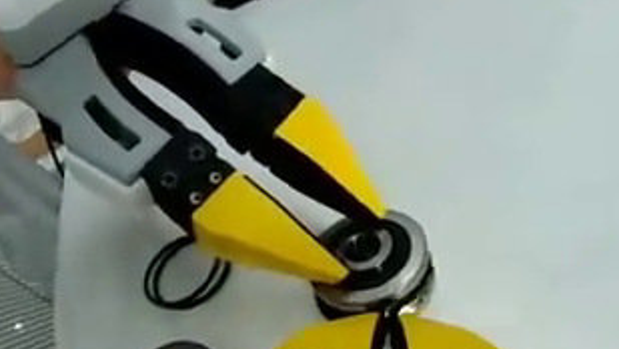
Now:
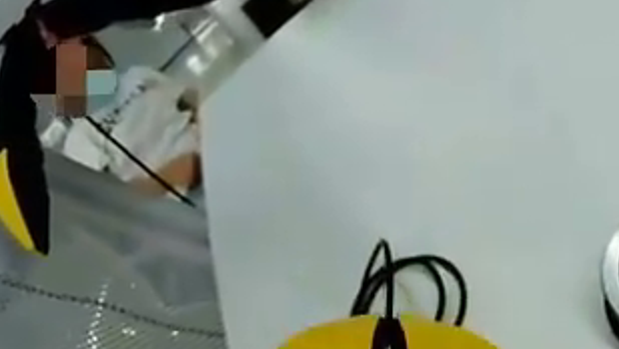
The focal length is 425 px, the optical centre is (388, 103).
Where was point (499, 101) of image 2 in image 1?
hidden
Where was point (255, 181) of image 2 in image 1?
hidden
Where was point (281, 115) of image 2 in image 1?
hidden
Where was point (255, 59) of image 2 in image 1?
hidden
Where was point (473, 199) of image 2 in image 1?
hidden
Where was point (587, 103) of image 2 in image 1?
[370, 146]
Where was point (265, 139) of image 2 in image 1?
hidden
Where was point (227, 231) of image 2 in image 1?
[77, 195]
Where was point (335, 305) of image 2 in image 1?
[140, 258]
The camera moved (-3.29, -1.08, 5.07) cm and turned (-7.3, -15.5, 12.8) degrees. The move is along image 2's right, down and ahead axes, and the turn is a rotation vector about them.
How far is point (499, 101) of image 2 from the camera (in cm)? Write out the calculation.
In image 1: hidden, so can't triangulate
Depth ≈ 20.2 cm
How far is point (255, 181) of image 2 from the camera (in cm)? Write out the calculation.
In image 1: hidden, so can't triangulate
Depth ≈ 28.8 cm
